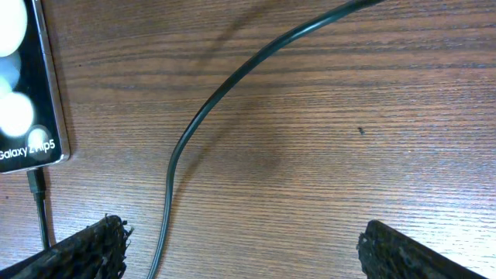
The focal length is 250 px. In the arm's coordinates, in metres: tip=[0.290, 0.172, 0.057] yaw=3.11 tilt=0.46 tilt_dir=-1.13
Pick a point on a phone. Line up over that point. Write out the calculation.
Phone: at (33, 134)
Where the gripper would land: (269, 191)
Offset right in the image ≈ -0.183 m
Offset up in the image ≈ 0.035 m
Image right, in the arm's axes = (cos(yaw), sin(yaw)) = (cos(3.11), sin(3.11)) = (-1.000, 0.032)
Image up, in the arm's axes = (-sin(yaw), cos(yaw)) = (-0.032, -1.000)
Move = offset right × image right + offset up × image up = -0.183 × (-1.000, 0.032) + 0.035 × (-0.032, -1.000) = (0.182, -0.041) m
New position = tip + move = (0.290, 0.172) + (0.182, -0.041) = (0.472, 0.131) m
Length of the move = √(0.182² + (-0.041)²) = 0.187 m
Already lined up (within 0.02 m)? 0.187 ≥ 0.02, so no
